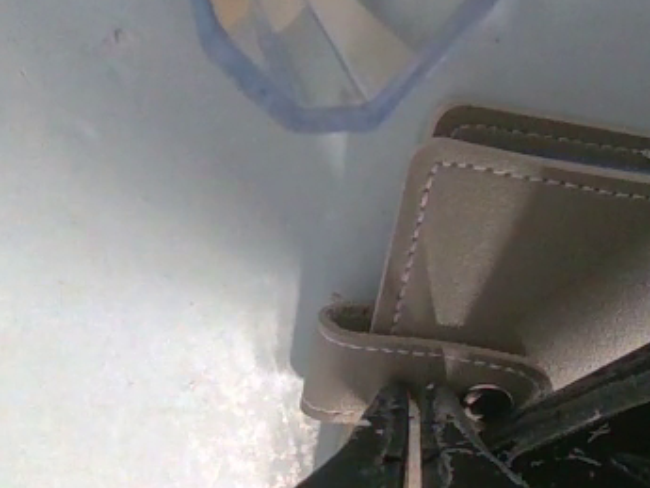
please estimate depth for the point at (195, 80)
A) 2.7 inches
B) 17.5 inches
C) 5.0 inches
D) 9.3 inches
C
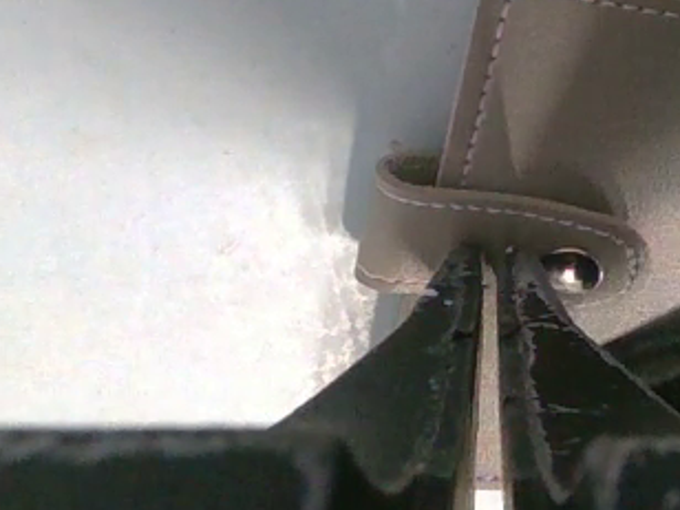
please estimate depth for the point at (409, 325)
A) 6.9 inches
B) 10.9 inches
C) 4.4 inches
C
